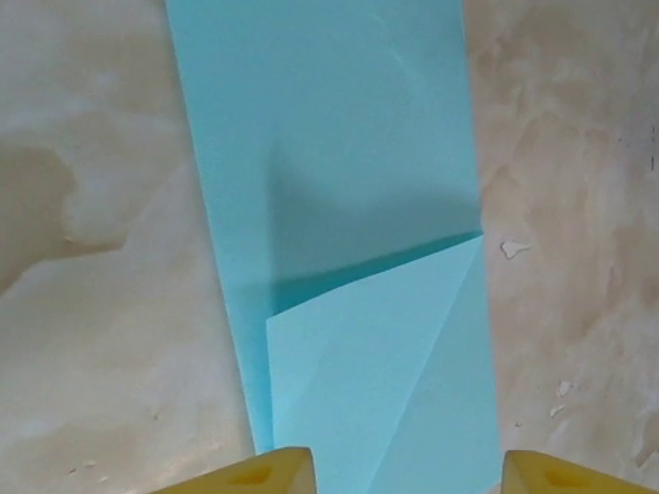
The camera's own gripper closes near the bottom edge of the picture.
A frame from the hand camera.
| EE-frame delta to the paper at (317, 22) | Left: 1 inch, up: 3 inches and forward: 4 inches. |
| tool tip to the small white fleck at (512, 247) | 5 inches. |
